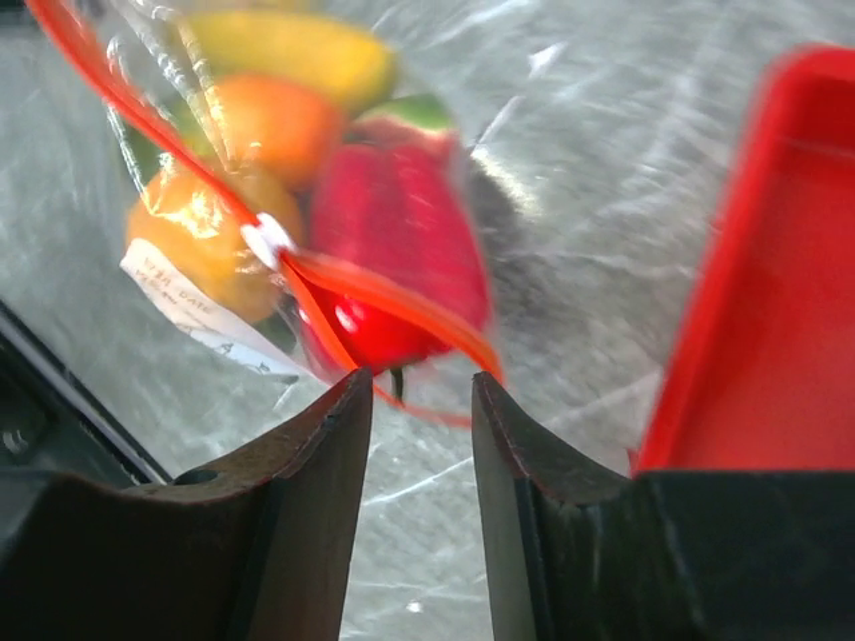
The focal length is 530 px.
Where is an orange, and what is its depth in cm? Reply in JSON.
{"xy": [274, 123], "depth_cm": 20.3}
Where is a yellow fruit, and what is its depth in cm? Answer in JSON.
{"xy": [179, 214], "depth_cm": 17.6}
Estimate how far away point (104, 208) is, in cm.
42.2
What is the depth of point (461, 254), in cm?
19.5
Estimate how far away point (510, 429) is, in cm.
9.9
